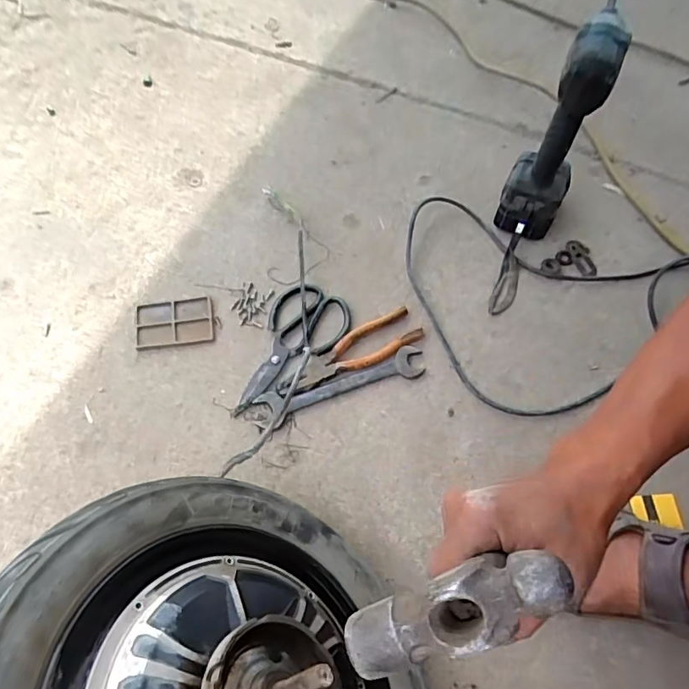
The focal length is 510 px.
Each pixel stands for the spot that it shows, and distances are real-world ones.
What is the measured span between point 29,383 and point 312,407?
0.339 metres

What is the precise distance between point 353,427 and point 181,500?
0.802ft

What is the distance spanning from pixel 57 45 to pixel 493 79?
672 millimetres

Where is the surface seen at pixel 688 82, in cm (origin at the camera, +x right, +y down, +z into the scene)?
(50.9, -38.4, 81.1)

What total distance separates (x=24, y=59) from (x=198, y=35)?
27.6cm

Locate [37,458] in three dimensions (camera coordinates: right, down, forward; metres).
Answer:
(-0.346, 0.129, 0.555)

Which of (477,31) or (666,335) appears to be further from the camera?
(477,31)

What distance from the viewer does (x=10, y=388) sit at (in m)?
0.590

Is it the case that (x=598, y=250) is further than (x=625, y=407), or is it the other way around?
(x=598, y=250)

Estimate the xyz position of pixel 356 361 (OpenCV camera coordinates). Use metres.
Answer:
(0.014, 0.024, 0.623)

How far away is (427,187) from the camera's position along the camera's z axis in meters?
0.747

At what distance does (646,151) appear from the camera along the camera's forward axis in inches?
30.40

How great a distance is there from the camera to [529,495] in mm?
302

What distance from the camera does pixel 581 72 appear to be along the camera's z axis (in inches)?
20.24

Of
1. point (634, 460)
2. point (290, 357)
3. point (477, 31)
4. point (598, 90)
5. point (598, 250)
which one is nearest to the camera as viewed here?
point (634, 460)

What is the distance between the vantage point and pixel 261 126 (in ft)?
2.559

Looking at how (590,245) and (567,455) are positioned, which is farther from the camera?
(590,245)

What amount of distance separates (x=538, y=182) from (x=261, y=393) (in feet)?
1.396

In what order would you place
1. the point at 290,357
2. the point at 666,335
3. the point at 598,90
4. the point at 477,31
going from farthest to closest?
the point at 477,31
the point at 290,357
the point at 598,90
the point at 666,335

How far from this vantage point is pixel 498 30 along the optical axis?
79.9 cm

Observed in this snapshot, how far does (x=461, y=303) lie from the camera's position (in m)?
0.675

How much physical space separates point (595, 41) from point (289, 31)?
0.465 metres

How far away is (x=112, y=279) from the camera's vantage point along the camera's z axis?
26.50 inches
